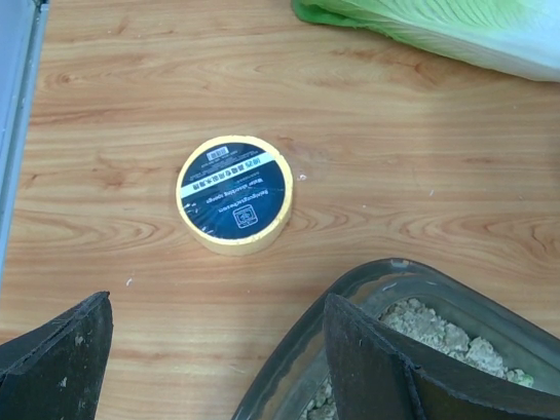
### right of the claw: the litter box at (386, 281)?
A: Yes
B: No
A

### Figure out the distance from the fingertips to the tape roll at (235, 184).
A: 0.54 m
B: 1.10 m
C: 0.26 m
D: 0.13 m
C

### The litter box at (386, 281) — how far ahead of the fingertips along the approach axis?
A: 0.19 m
B: 0.10 m
C: 0.05 m
B

